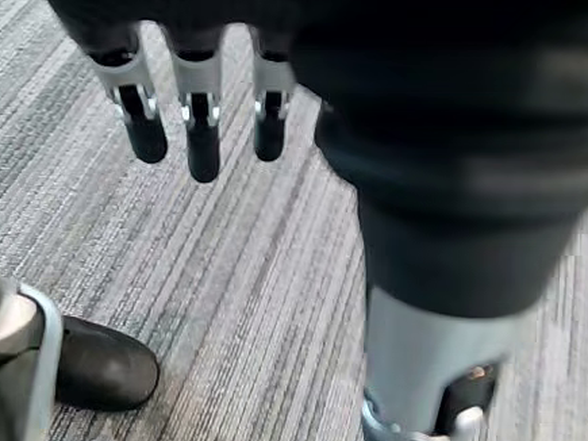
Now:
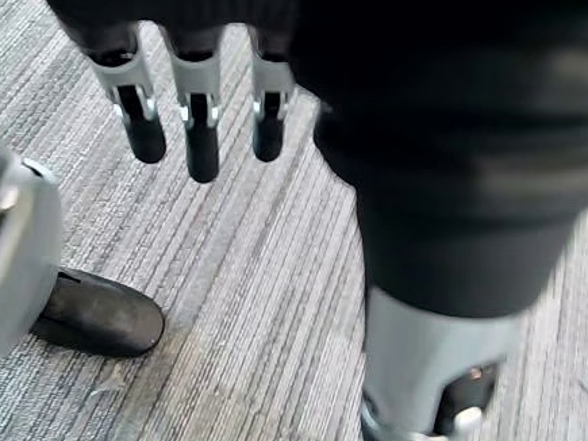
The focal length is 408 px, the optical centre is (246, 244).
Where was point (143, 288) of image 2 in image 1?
[137, 333]
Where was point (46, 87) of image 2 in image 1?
[34, 118]
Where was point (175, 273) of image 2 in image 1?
[170, 316]
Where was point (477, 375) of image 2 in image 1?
on the gripper
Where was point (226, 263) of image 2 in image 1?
[224, 302]
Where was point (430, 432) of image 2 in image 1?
on the gripper
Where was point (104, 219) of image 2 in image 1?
[95, 259]
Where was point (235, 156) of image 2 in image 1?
[233, 187]
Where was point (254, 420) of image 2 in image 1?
out of view
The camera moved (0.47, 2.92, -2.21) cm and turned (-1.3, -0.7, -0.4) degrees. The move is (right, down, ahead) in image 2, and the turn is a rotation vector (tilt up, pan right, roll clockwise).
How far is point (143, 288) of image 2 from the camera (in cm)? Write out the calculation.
Match in image 1: (137, 333)
Lens distortion: small
Corrected for the turn = (137, 333) rotated by (1.3, 0.7, 0.4) degrees = (142, 322)
Disparity in y = 322 - 288 = 34 px
Pixels from centre = 322 - 244 = 78 px
Depth = (focal length · move down - pixels from centre · move ahead) / disparity = (408 · 2.92 - 78 · (-2.21)) / 34 = (1191.36 - (-172.38)) / 34 = 1363.74 / 34 = 40.1 cm
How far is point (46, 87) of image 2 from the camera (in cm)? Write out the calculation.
Match in image 1: (34, 118)
Lens distortion: small
Corrected for the turn = (34, 118) rotated by (1.3, 0.7, 0.4) degrees = (40, 107)
Disparity in y = 107 - 87 = 20 px
Pixels from centre = 107 - 244 = -137 px
Depth = (focal length · move down - pixels from centre · move ahead) / disparity = (408 · 2.92 - (-137) · (-2.21)) / 20 = (1191.36 - 302.77) / 20 = 888.59 / 20 = 44.4 cm
